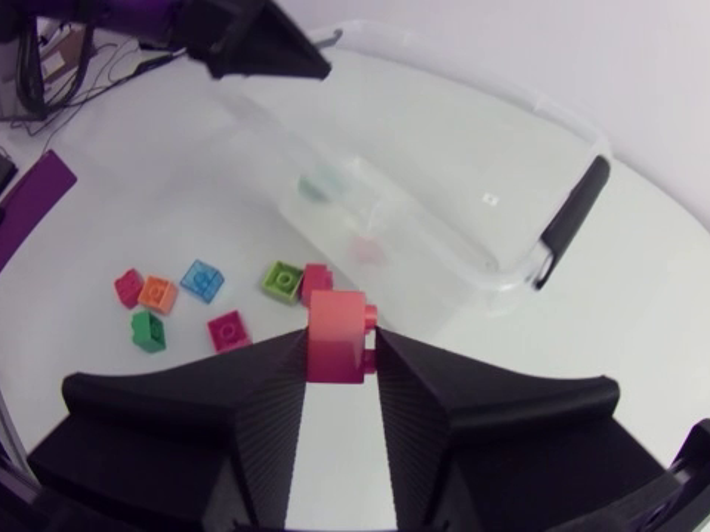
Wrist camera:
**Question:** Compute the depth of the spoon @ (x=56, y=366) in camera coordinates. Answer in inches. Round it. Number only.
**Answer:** No spoon in this image

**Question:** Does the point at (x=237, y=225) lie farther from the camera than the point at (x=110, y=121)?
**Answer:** Nope

